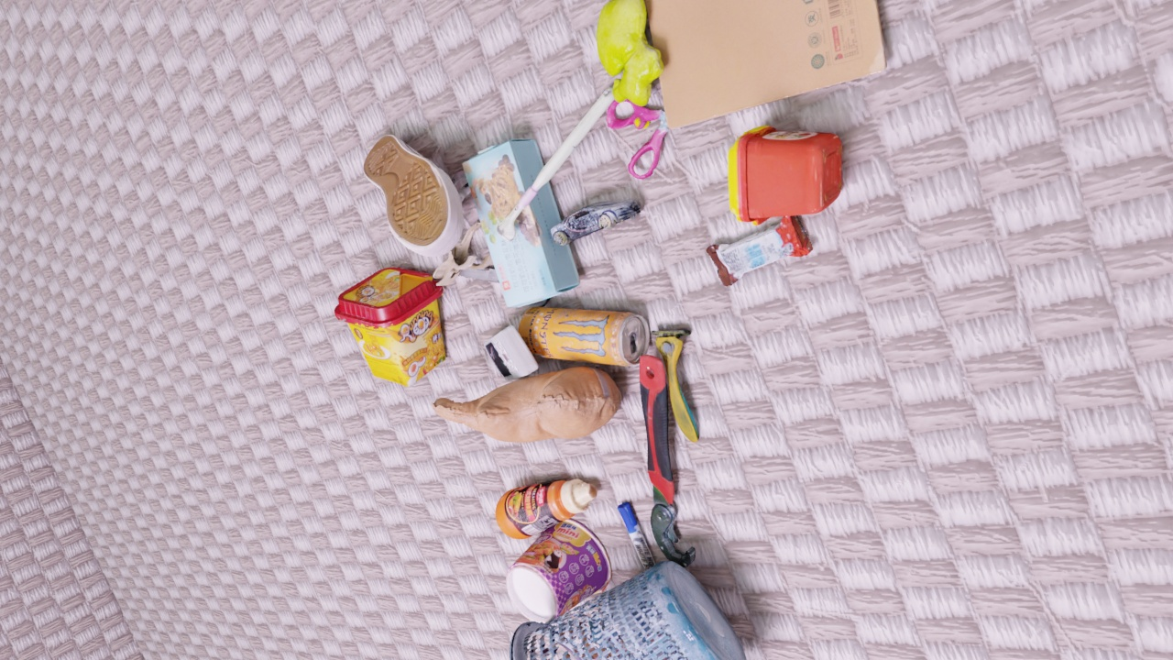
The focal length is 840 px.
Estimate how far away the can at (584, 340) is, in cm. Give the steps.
Edge pixels: (519, 332), (650, 340)
Actual size ≈ 14.6 cm
Size in the image = √((650 - 519)² + (340 - 332)²) = 131 px
Distance = focal length · actual size / size in the image = 840 · 14.6 / 131 = 93.6 cm
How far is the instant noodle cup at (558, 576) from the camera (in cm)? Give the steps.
Edge pixels: (509, 596), (603, 544)
Actual size ≈ 13.6 cm
Size in the image = √((603 - 509)² + (596 - 544)²) = 107 px
Distance = focal length · actual size / size in the image = 840 · 13.6 / 107 = 106.8 cm
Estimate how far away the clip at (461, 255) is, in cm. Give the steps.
Edge pixels: (432, 277), (490, 261)
Actual size ≈ 7.3 cm
Size in the image = √((490 - 432)² + (277 - 261)²) = 60 px
Distance = focal length · actual size / size in the image = 840 · 7.3 / 60 = 102.2 cm
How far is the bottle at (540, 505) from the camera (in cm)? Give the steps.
Edge pixels: (496, 520), (597, 491)
Actual size ≈ 13.3 cm
Size in the image = √((597 - 496)² + (520 - 491)²) = 105 px
Distance = focal length · actual size / size in the image = 840 · 13.3 / 105 = 106.4 cm
